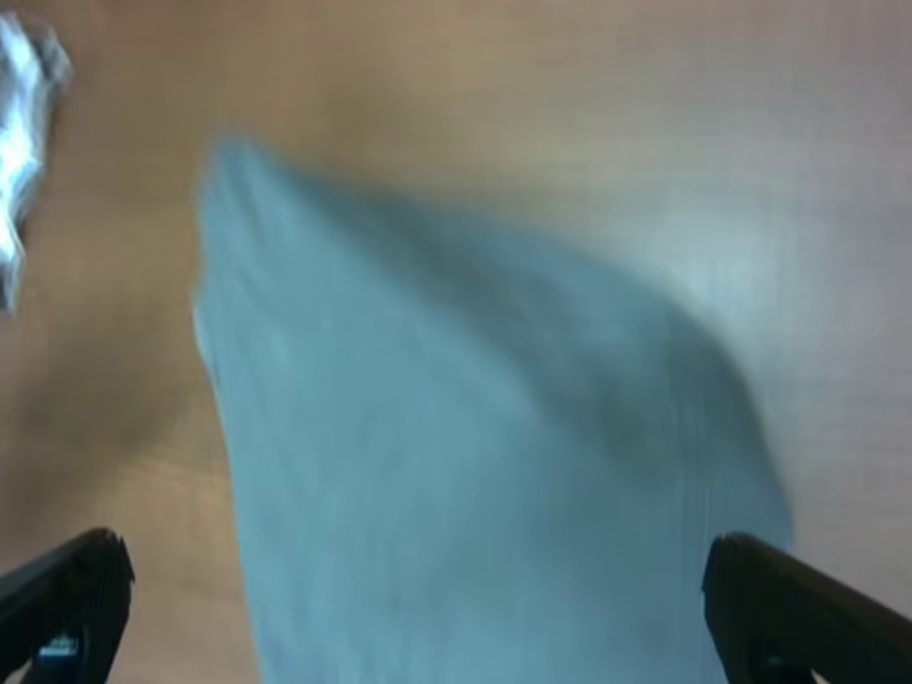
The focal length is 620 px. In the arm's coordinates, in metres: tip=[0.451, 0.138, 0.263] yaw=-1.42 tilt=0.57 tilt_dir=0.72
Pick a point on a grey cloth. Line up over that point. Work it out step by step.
Grey cloth: pixel (491, 426)
Going straight down, the gripper lands at: (574, 421)
Gap right in the image ≈ -0.048 m
Gap up in the image ≈ -0.005 m
Image right, in the arm's axes = (cos(yaw), sin(yaw)) = (cos(-1.42), sin(-1.42)) = (0.150, -0.989)
Image up, in the arm's axes = (-sin(yaw), cos(yaw)) = (0.989, 0.150)
Move = gap right * image right + gap up * image up = -0.048 * (0.150, -0.989) + (-0.005) * (0.989, 0.150) = (-0.012, 0.047) m
New position = tip + move = (0.451, 0.138) + (-0.012, 0.047) = (0.439, 0.185) m
Distance to move = sqrt((-0.012)^2 + 0.047^2) = 0.049 m
Lined up before moving (within 0.02 m)? 0.049 >= 0.02, so no
